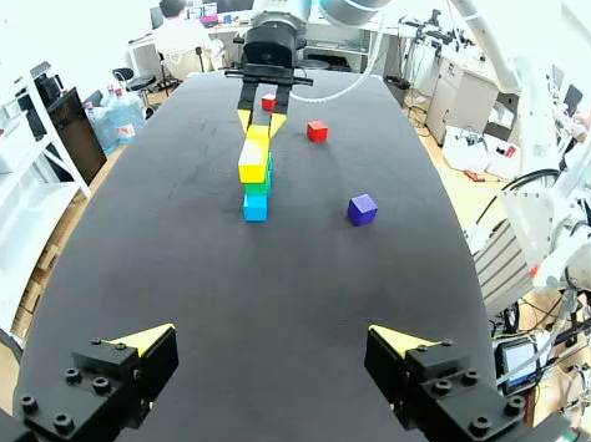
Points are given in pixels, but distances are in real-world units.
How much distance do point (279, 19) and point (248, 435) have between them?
1.782ft

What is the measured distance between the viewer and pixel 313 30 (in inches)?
91.94

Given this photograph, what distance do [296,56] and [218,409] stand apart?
474mm

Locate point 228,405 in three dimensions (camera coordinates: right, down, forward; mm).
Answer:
(-65, 192, 218)

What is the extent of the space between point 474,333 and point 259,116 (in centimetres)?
59.5

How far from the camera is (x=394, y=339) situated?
0.088 metres

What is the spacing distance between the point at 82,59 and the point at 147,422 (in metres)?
2.783

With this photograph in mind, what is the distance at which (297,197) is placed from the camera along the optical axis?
0.410 m

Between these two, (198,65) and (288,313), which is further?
(198,65)

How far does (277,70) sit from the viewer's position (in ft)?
1.148

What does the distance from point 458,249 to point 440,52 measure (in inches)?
85.68

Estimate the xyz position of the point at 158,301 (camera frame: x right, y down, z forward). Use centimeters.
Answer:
(-17.1, 10.2, 28.8)

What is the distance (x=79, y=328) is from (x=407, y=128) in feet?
2.500

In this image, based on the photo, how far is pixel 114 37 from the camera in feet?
5.687

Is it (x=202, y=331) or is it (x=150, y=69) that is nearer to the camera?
(x=202, y=331)

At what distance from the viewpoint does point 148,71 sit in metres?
2.382

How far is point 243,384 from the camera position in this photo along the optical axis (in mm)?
234

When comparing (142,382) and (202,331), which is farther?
(202,331)

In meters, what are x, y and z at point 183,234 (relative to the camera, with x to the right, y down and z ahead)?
(-0.162, 0.019, 0.357)

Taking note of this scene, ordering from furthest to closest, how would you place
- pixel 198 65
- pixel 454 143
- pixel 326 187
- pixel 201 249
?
pixel 198 65, pixel 454 143, pixel 326 187, pixel 201 249

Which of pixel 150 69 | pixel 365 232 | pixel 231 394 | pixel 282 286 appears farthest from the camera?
pixel 150 69

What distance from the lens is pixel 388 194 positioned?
16.73 inches

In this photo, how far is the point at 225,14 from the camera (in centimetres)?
200.1
